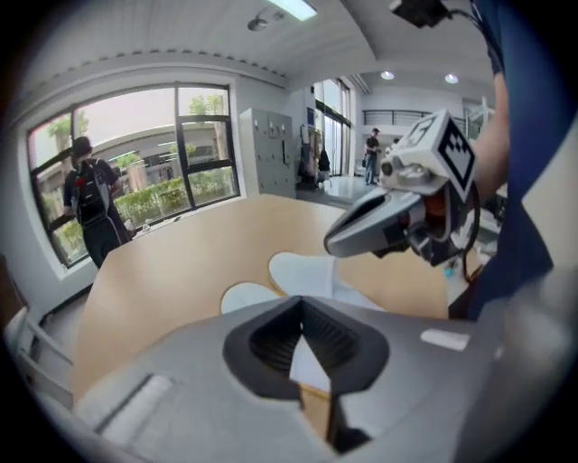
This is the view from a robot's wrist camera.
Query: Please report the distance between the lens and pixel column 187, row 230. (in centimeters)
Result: 47.8 cm
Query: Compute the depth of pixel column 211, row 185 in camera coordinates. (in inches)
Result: 84.8 in
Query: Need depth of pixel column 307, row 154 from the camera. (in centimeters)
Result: 282.7 cm
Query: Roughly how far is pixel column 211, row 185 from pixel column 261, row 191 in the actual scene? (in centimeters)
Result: 95.5 cm
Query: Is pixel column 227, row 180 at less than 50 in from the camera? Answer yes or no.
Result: No
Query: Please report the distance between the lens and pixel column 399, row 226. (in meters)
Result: 0.100 m
